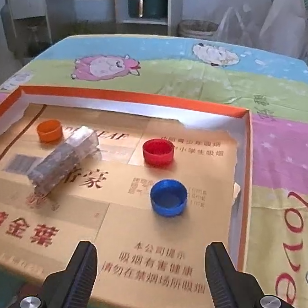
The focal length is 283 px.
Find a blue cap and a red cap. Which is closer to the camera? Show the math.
Blue cap: pixel (168, 198), depth ~ 23.6 cm
Red cap: pixel (158, 152), depth ~ 27.9 cm
Compare the depths: 23.6 < 27.9
Closer: blue cap
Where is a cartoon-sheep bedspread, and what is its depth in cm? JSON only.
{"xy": [295, 155], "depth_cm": 29.1}
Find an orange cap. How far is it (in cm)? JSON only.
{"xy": [49, 130], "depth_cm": 31.4}
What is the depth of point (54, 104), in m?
0.353
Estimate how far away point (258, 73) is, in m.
0.433
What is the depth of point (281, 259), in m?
0.204
